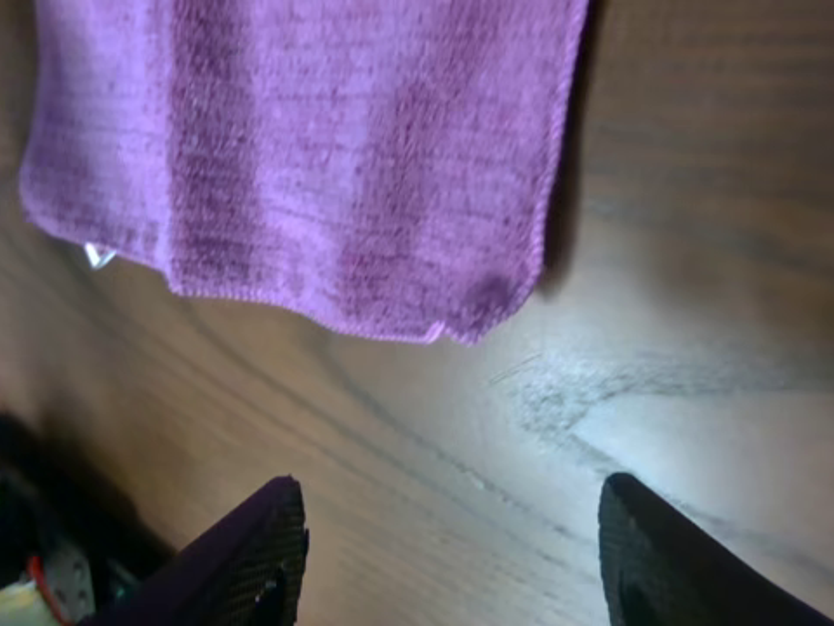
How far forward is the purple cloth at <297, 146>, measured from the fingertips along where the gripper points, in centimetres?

11.9 cm.

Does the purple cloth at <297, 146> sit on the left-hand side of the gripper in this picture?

Yes.

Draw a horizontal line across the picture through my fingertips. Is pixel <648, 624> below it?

Yes.

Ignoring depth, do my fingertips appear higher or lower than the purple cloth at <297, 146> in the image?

Lower.

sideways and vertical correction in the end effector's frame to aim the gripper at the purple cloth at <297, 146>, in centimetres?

Left 4.9 cm / up 4.3 cm.

